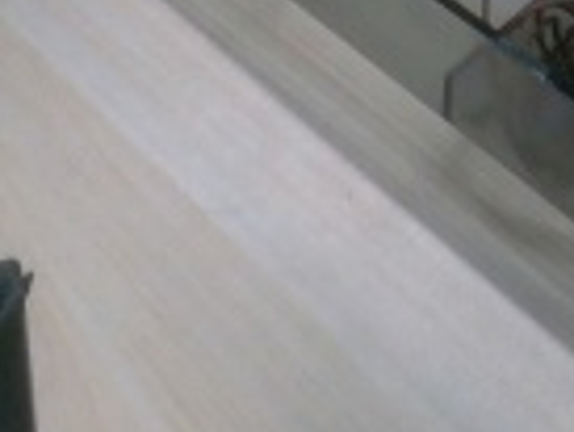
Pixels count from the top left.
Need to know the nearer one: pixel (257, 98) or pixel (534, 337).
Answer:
pixel (534, 337)
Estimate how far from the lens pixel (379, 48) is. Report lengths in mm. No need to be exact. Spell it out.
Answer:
one hundred ninety millimetres
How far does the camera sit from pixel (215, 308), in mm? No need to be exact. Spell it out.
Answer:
one hundred eighty-one millimetres
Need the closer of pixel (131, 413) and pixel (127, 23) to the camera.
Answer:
pixel (131, 413)
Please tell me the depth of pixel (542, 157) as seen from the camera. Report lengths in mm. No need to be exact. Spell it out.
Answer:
one hundred sixty-six millimetres
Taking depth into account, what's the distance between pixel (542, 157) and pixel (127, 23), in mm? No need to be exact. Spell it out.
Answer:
one hundred five millimetres
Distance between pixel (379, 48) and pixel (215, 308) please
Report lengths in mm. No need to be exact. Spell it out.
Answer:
sixty-three millimetres
